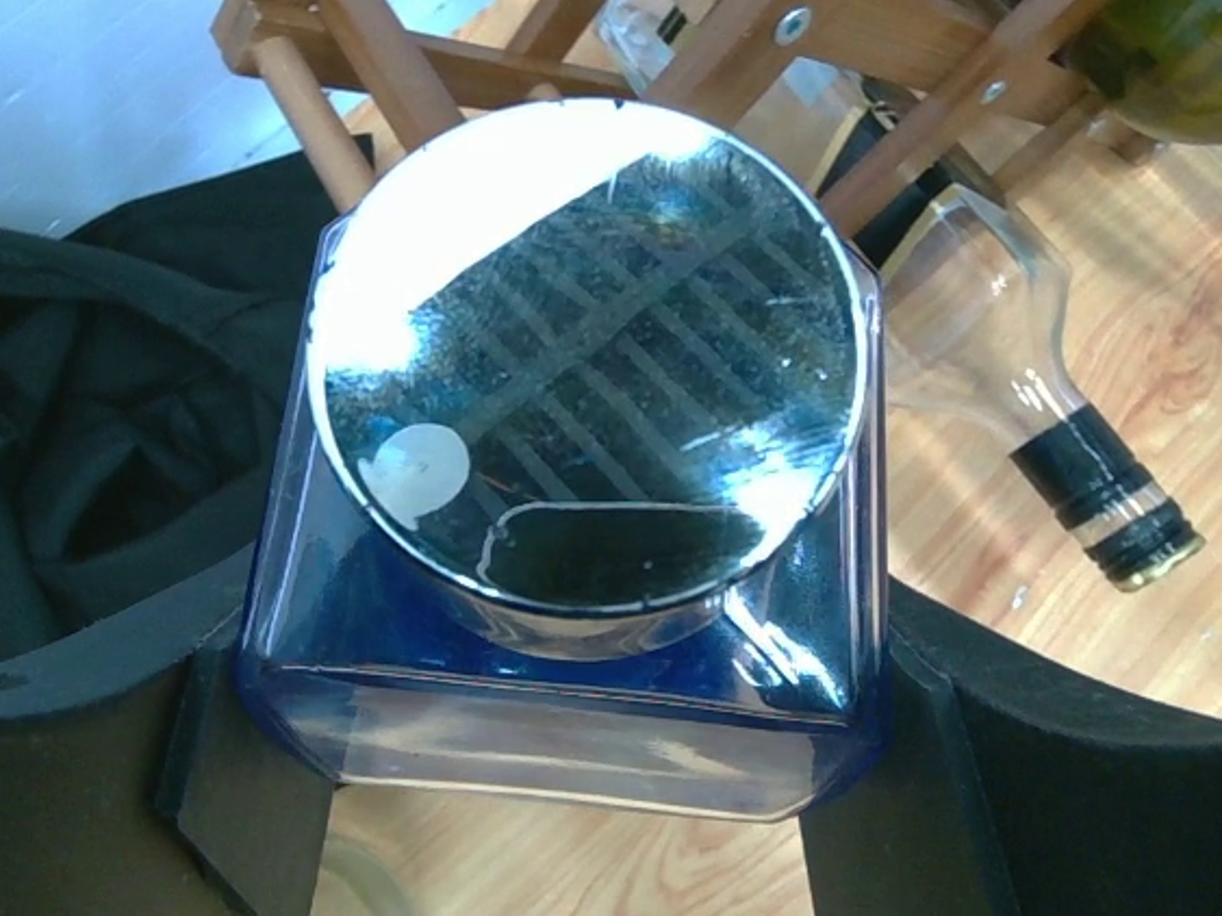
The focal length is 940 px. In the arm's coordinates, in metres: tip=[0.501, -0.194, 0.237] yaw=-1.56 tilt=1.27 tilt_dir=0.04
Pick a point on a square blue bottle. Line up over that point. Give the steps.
Square blue bottle: at (567, 600)
Going straight down, the gripper lands at: (569, 521)
Gap right in the picture ≈ 0.008 m
Gap up in the picture ≈ -0.026 m
Picture right, in the arm's axes = (cos(yaw), sin(yaw)) = (cos(-1.56), sin(-1.56)) = (0.011, -1.000)
Picture up, in the arm's axes = (-sin(yaw), cos(yaw)) = (1.000, 0.011)
Move = gap right × picture right + gap up × picture up = 0.008 × (0.011, -1.000) + (-0.026) × (1.000, 0.011) = (-0.026, -0.008) m
Goal = tip + move = (0.501, -0.194) + (-0.026, -0.008) = (0.475, -0.202) m
Length of the move = √((-0.026)² + (-0.008)²) = 0.027 m
Lined up to begin with (within 0.02 m)? 0.027 ≥ 0.02, so no
